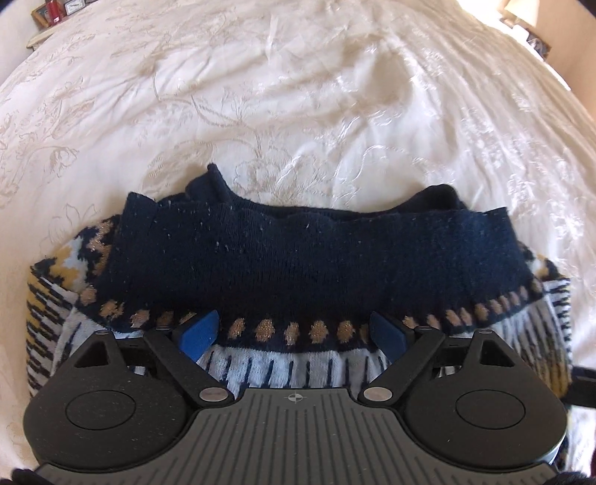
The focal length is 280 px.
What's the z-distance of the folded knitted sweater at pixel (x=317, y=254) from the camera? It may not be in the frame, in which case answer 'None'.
0.161m.
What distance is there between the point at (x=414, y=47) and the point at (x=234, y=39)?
0.289m.
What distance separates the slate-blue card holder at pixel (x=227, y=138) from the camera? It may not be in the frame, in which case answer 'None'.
None
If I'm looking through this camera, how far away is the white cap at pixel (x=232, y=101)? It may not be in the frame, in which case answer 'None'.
None
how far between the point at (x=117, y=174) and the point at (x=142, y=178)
0.025m.
